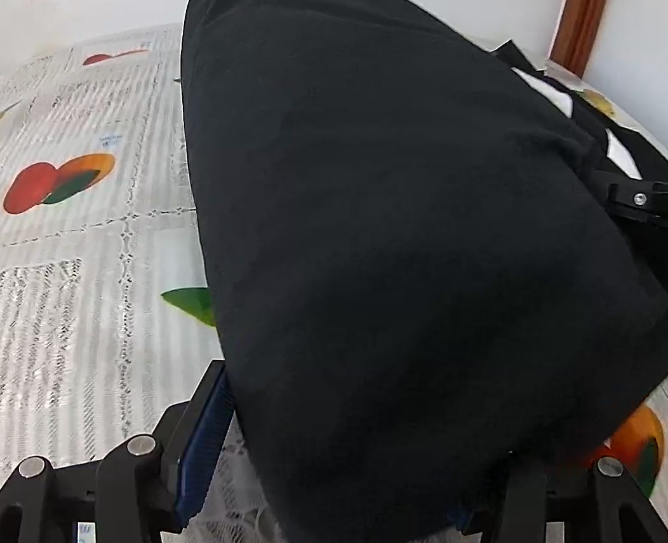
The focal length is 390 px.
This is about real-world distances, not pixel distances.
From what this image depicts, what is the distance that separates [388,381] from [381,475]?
0.91 inches

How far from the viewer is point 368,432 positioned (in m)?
0.084

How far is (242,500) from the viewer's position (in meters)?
0.107

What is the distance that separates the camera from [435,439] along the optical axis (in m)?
0.081

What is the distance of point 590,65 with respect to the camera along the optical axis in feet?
1.788

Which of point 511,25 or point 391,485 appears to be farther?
point 511,25

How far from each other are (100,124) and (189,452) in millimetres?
267

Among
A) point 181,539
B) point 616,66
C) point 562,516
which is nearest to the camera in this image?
point 562,516

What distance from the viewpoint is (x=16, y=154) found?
0.702ft

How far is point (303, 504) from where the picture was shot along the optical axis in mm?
85

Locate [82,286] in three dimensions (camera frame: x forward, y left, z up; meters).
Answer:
(0.152, 0.114, -0.007)

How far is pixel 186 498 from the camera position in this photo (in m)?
0.065

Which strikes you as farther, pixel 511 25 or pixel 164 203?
pixel 511 25

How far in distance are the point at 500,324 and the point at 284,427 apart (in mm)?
57

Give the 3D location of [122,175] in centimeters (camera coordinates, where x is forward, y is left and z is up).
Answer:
(20.4, 12.5, 5.7)

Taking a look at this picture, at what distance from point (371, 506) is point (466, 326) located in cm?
4.9

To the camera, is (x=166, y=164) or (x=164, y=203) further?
(x=166, y=164)

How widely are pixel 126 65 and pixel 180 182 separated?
23.6 cm

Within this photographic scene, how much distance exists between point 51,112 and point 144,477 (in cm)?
33.0

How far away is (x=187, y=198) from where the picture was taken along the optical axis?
194 millimetres

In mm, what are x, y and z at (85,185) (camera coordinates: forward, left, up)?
(196, 148, 51)

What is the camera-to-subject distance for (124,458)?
68mm

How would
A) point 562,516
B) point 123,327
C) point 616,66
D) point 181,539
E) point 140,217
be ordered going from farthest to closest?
point 616,66
point 140,217
point 123,327
point 181,539
point 562,516
